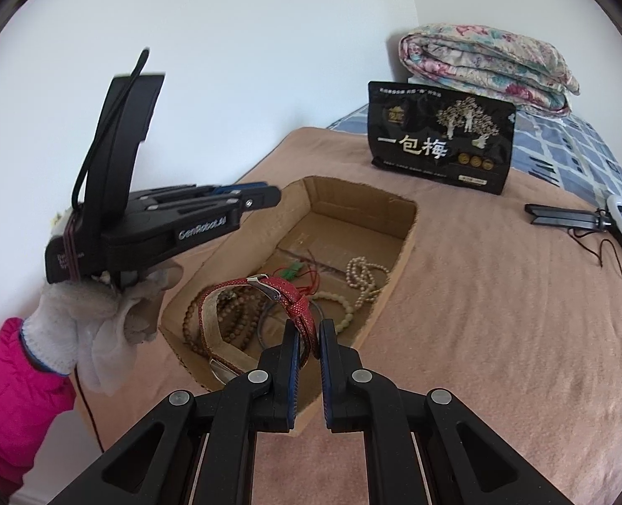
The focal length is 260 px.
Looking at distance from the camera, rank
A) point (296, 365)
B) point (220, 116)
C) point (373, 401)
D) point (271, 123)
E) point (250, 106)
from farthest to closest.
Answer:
1. point (271, 123)
2. point (250, 106)
3. point (220, 116)
4. point (296, 365)
5. point (373, 401)

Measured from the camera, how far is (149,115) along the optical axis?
0.092 m

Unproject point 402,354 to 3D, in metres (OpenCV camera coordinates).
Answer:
(0.084, 0.093, 0.211)

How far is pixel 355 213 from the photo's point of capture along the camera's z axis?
1.054ft

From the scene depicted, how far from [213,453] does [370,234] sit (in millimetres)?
297

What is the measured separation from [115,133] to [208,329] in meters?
0.135

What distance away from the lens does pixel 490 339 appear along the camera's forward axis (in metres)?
0.194

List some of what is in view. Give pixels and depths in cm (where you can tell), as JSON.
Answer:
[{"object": "open cardboard box", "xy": [407, 235]}, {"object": "pale green bead bracelet", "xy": [344, 313]}, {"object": "black snack bag", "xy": [440, 146], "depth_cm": 33.0}, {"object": "cream bead necklace", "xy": [364, 275]}, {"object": "red strap", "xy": [273, 286]}]

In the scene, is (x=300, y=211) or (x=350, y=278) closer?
(x=350, y=278)

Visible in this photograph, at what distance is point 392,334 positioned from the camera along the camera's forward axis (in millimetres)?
227

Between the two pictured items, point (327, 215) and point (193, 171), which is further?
point (193, 171)

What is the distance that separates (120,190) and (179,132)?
0.350 metres

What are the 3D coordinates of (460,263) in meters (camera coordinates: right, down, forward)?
(0.173, 0.011, 0.261)

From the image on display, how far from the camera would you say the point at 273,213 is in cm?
31.8

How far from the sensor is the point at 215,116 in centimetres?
40.7

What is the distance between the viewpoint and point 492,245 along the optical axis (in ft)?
0.870

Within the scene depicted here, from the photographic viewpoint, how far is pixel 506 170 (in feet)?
0.937

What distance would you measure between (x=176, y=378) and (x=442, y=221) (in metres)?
0.385
